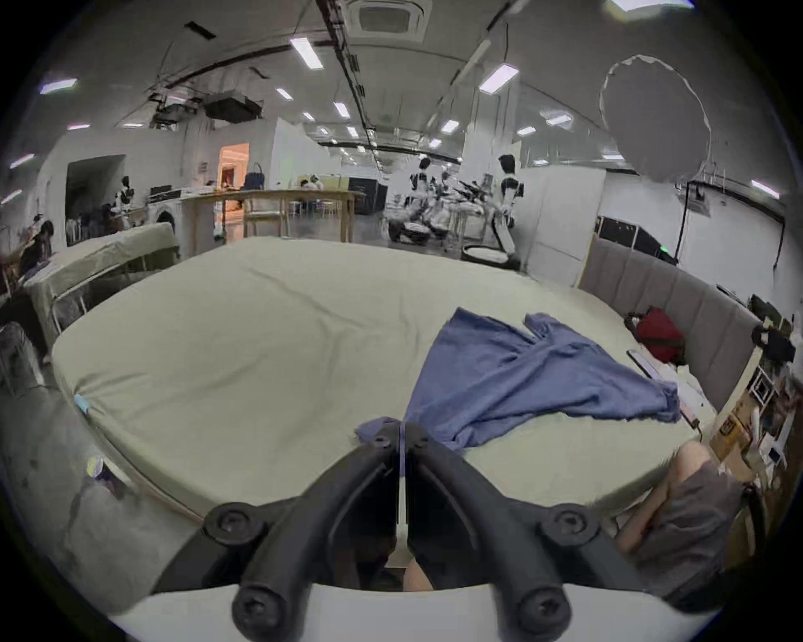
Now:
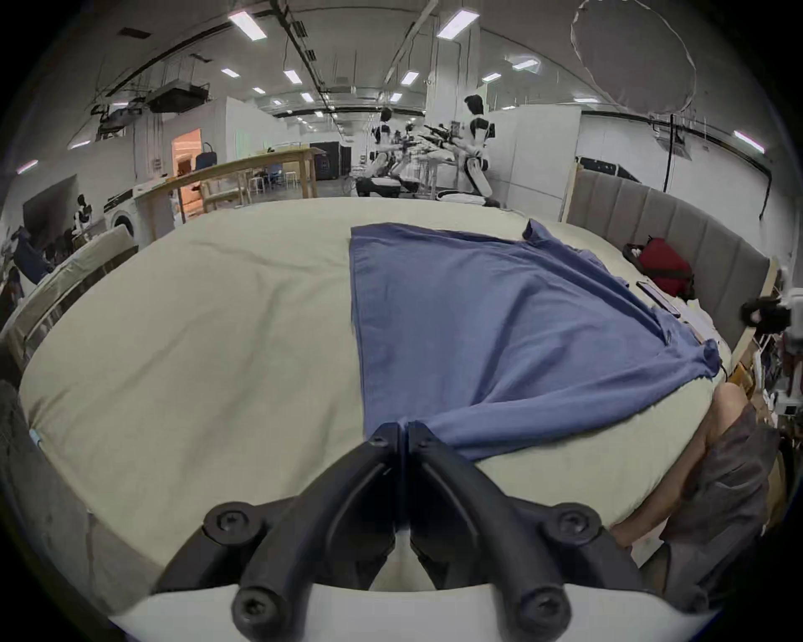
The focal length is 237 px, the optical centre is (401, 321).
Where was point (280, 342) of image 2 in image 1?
[344, 378]
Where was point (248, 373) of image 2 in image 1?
[324, 395]
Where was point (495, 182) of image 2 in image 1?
[520, 238]
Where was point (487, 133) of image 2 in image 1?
[516, 192]
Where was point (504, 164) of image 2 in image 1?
[530, 221]
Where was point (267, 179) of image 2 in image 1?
[305, 205]
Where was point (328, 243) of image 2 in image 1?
[372, 301]
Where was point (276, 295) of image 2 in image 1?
[337, 342]
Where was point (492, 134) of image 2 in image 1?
[521, 194]
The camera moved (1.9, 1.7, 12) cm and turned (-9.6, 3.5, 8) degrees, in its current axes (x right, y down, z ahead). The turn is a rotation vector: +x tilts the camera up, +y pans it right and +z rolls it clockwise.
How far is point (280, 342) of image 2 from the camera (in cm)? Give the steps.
Same point in image 1: (344, 378)
Lens distortion: too large to triangulate
Depth ≈ 19.1 cm
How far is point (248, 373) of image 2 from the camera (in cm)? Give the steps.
Same point in image 1: (324, 395)
Lens distortion: too large to triangulate
Depth ≈ 15.9 cm
